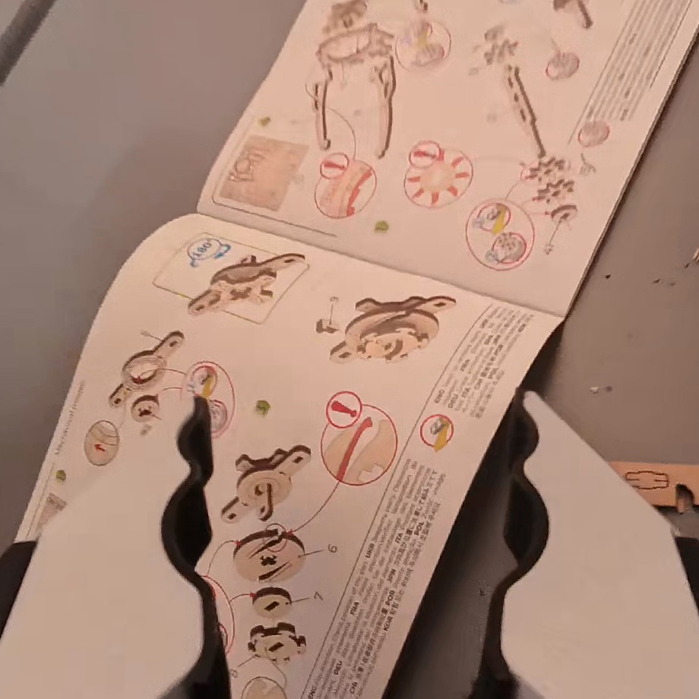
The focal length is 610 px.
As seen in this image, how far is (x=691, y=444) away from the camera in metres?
0.149

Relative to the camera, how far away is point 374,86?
23.5 cm

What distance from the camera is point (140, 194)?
258 mm

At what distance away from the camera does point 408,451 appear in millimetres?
158

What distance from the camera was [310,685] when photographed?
0.149m

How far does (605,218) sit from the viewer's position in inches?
7.18

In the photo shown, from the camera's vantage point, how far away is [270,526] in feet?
0.547

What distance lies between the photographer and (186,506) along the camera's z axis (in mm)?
98

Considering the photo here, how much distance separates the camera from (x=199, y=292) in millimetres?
205
